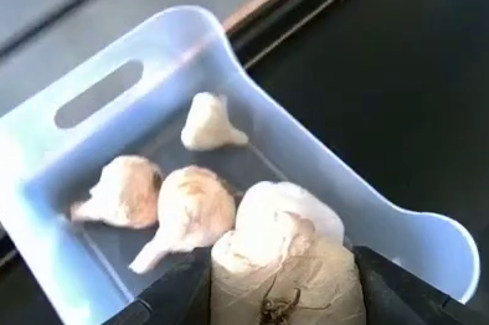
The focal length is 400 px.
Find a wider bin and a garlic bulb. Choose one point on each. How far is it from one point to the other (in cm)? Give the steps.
Wider bin: at (40, 160), depth ≈ 23.0 cm
Garlic bulb: at (121, 206), depth ≈ 21.7 cm
Offset in the image plane ≈ 5.7 cm
Depth offset = 23.0 - 21.7 = 1.3 cm
Distance = √(offset in the image plane² + depth offset²) = √(5.7² + 1.3²) = 5.8 cm
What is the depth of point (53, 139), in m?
0.230
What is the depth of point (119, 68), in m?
0.233
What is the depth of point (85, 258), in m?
0.234
